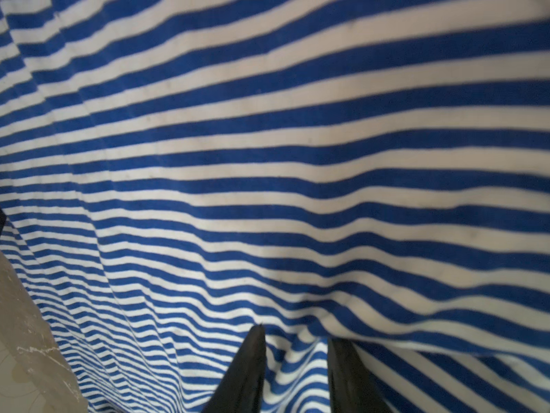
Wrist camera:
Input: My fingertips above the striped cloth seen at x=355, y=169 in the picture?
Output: No
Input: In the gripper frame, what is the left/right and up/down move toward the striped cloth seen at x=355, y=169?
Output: Right: 1.7 cm, up: 6.6 cm
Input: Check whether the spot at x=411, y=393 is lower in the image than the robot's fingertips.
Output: Yes
